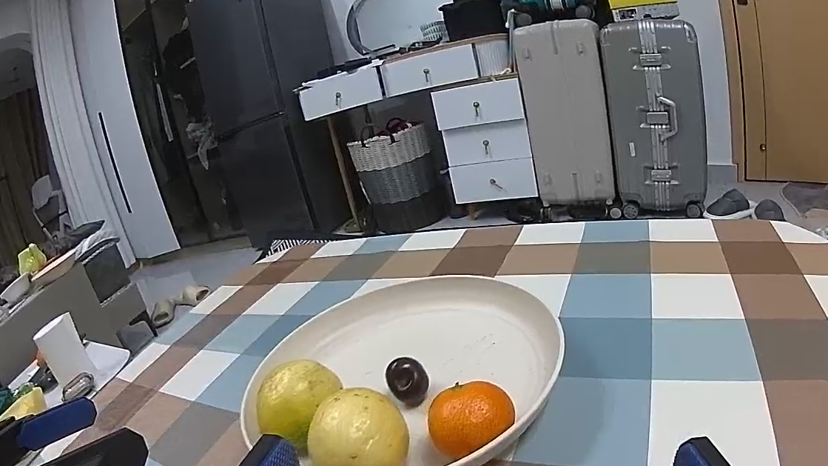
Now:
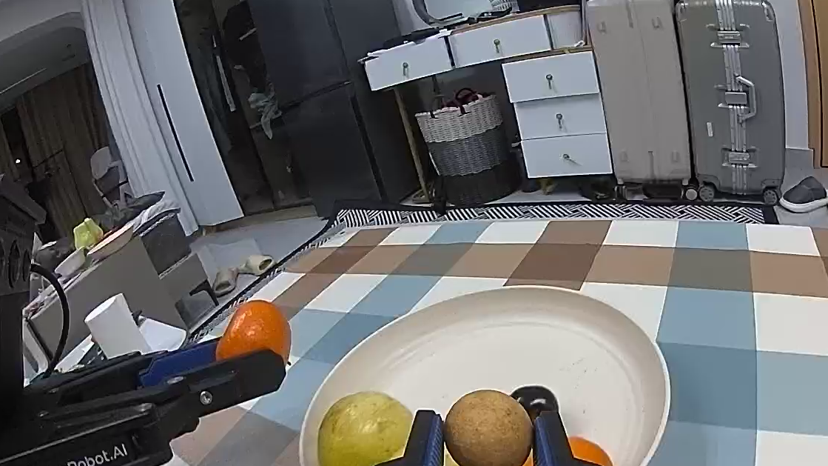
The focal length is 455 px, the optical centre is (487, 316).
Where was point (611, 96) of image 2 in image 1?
[535, 121]
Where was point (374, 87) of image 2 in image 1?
[308, 117]
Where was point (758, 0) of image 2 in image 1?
[680, 23]
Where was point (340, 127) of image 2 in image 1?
[274, 157]
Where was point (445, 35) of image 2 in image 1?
[376, 65]
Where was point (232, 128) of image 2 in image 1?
[170, 158]
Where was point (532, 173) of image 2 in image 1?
[460, 199]
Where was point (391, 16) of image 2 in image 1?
[326, 46]
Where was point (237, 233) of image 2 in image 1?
[174, 265]
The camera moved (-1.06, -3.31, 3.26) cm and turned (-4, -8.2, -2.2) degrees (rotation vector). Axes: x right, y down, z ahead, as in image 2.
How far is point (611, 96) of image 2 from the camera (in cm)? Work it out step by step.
In image 1: (535, 121)
Lens distortion: too large to triangulate
Estimated depth ≈ 137.8 cm
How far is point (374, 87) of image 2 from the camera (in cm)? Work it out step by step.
In image 1: (308, 117)
Lens distortion: too large to triangulate
Estimated depth ≈ 166.7 cm
